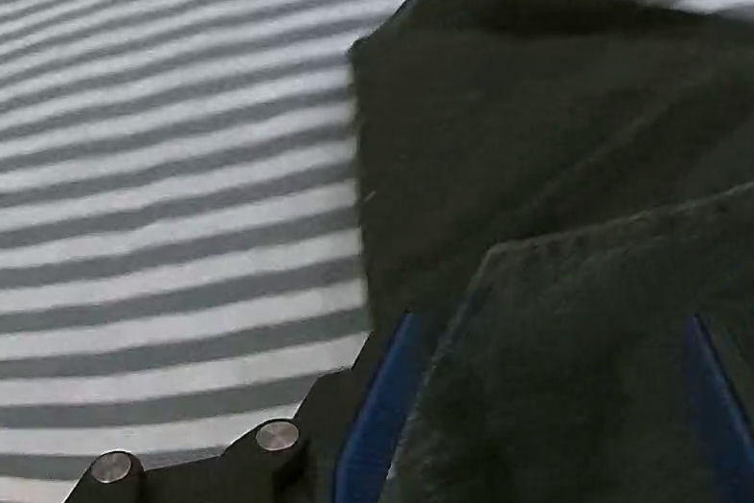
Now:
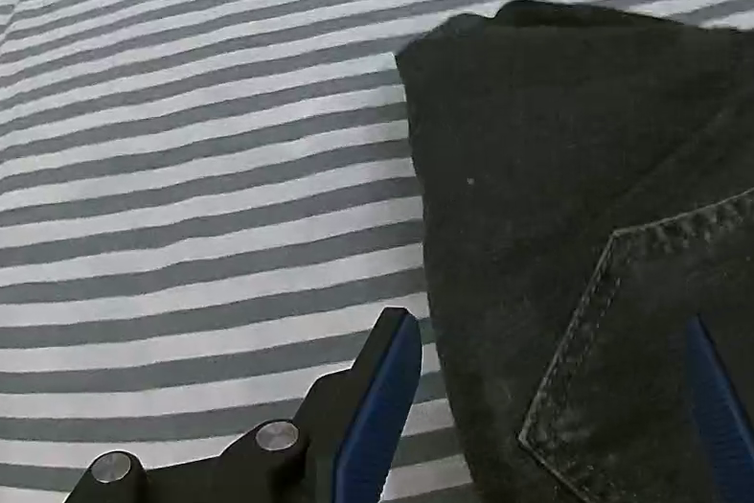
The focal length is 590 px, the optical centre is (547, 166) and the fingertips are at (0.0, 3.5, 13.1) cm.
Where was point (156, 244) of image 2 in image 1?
[127, 227]
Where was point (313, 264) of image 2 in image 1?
[281, 245]
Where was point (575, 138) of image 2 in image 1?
[531, 124]
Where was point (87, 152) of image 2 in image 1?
[60, 136]
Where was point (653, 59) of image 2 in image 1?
[617, 44]
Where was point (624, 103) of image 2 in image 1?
[584, 89]
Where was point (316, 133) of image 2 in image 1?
[283, 114]
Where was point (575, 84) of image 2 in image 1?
[533, 69]
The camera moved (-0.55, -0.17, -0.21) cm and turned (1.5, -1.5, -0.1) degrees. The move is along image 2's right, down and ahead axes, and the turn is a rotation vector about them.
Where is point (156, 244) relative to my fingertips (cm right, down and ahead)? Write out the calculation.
In image 1: (127, 227)
Lens distortion: too large to triangulate
Depth ≈ 17.1 cm
Right of the camera ≈ -13.6 cm
Down from the camera ≈ 2.7 cm
Offset = (right, down, depth) − fingertips = (-13.6, 2.7, 17.1) − (0.0, 3.5, 13.1) = (-13.6, -0.8, 4.0) cm
If I closed now, would that point be between the fingertips? no
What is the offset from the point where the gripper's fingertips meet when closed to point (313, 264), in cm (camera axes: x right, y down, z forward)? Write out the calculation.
In image 1: (281, 245)
Lens distortion: too large to triangulate
Depth ≈ 17.5 cm
Right of the camera ≈ -7.4 cm
Down from the camera ≈ 3.1 cm
Offset = (right, down, depth) − fingertips = (-7.4, 3.1, 17.5) − (0.0, 3.5, 13.1) = (-7.4, -0.4, 4.4) cm
If I closed now, would that point be between the fingertips? no
